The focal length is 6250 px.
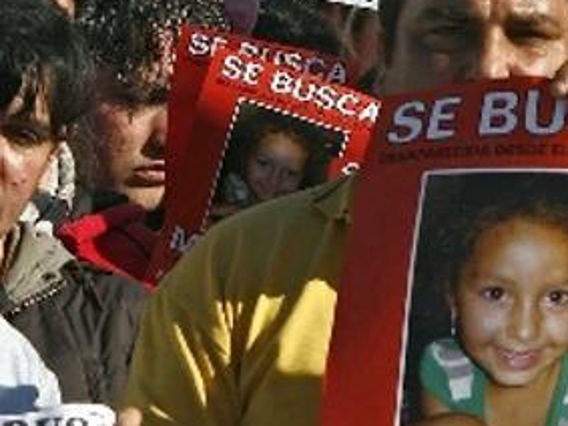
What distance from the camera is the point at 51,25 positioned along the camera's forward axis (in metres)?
9.18

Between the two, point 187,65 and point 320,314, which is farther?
point 187,65

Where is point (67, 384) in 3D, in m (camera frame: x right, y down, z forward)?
(-0.30, 0.24, 8.61)

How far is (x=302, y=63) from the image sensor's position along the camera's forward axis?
997cm

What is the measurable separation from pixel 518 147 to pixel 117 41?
3641 millimetres

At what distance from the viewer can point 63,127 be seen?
9.18 m

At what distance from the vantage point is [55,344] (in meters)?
8.80

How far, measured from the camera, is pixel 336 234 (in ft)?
25.2

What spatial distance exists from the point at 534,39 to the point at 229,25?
123 inches

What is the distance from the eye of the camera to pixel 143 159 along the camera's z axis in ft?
34.4

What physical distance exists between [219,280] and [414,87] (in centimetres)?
54

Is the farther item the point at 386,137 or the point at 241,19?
the point at 241,19

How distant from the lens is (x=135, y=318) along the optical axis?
8962 mm

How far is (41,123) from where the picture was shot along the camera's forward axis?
9.08 m

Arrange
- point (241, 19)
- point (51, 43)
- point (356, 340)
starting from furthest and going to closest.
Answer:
1. point (241, 19)
2. point (51, 43)
3. point (356, 340)

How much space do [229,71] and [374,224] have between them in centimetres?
272

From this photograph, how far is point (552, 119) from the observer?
7.03 m

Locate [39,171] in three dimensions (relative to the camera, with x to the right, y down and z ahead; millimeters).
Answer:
(-356, -60, 9075)

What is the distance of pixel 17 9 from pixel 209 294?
1.68 meters

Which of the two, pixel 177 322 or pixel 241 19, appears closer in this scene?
pixel 177 322

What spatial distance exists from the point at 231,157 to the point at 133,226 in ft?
1.26

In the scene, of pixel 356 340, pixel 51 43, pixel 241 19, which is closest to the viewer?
pixel 356 340

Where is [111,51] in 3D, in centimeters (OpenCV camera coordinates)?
(-29, -28, 1064)
